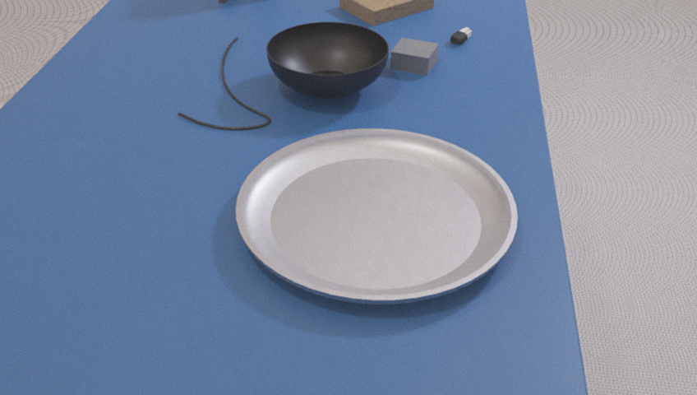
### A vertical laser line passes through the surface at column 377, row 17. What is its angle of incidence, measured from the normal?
90 deg

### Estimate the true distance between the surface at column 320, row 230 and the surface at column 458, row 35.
15.5 inches

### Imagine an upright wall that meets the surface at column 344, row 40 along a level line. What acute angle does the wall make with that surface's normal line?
63 deg

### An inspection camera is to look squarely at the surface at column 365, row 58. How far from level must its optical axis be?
45 deg

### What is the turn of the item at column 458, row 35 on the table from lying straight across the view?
54 deg

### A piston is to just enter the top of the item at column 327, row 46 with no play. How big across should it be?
5.0 inches

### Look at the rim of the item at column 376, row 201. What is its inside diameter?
8.7 inches

